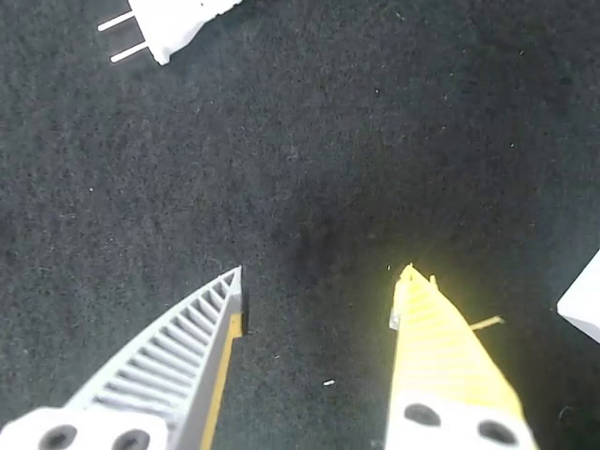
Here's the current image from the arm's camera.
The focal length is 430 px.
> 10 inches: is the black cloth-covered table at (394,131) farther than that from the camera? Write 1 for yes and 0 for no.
0
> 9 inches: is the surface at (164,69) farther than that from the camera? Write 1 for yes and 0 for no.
0
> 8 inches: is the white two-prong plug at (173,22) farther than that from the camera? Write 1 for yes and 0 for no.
0
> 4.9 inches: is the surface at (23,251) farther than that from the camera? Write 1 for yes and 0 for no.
1
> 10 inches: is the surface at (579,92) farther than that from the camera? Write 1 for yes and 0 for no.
0
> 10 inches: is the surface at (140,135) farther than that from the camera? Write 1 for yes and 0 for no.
0
